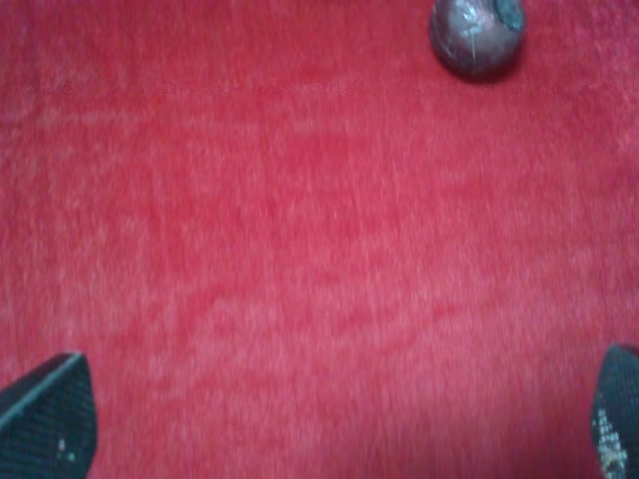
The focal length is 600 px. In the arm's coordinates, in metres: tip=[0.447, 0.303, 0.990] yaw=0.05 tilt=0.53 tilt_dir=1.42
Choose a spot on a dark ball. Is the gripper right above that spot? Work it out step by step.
Dark ball: at (475, 35)
Going straight down, the gripper lands at: (280, 338)
Offset right in the picture ≈ 0.118 m
Offset up in the picture ≈ 0.184 m
Picture right, in the arm's axes = (cos(yaw), sin(yaw)) = (cos(0.05), sin(0.05)) = (0.999, 0.050)
Picture up, in the arm's axes = (-sin(yaw), cos(yaw)) = (-0.050, 0.999)
Move = offset right × picture right + offset up × picture up = 0.118 × (0.999, 0.050) + 0.184 × (-0.050, 0.999) = (0.109, 0.190) m
Goal = tip + move = (0.447, 0.303) + (0.109, 0.190) = (0.556, 0.493) m
Length of the move = √(0.109² + 0.190²) = 0.219 m
Lined up (within 0.02 m)? 0.219 ≥ 0.02, so no
